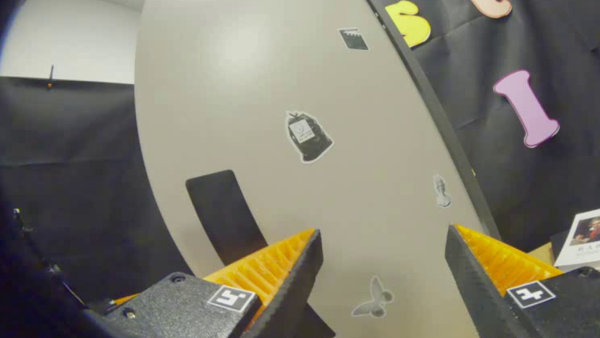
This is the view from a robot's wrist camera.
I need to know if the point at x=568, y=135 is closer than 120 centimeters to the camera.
yes
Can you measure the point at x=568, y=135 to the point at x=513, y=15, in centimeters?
55.7 centimeters
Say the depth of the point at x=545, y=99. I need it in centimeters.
58.4 centimeters
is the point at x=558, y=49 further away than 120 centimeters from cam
no
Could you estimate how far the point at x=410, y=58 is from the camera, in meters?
0.389 meters
